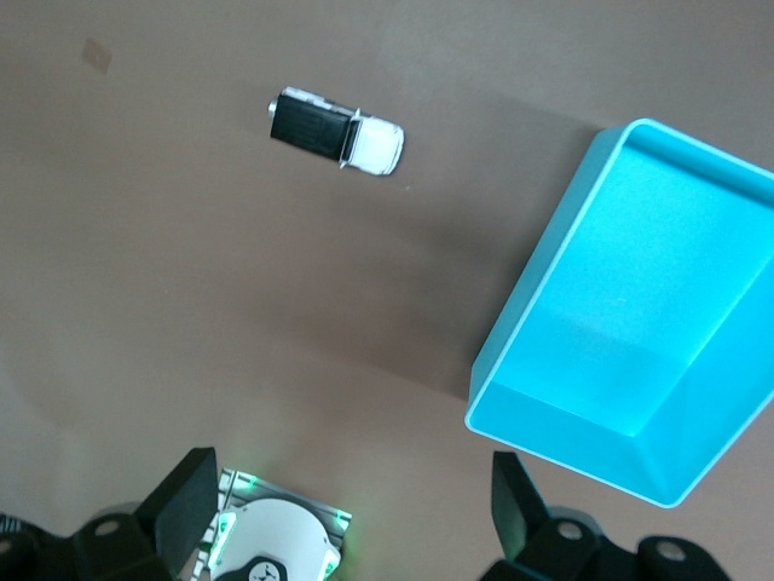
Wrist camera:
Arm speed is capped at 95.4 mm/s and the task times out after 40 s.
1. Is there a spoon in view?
No, there is no spoon in view.
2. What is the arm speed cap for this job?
95.4 mm/s
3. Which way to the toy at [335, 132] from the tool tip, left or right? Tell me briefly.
Left!
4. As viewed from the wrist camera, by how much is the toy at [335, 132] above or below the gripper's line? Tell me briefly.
Roughly 17.8cm up.
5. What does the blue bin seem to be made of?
The blue bin seems to be made of plastic.
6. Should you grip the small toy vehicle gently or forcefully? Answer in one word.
Gently
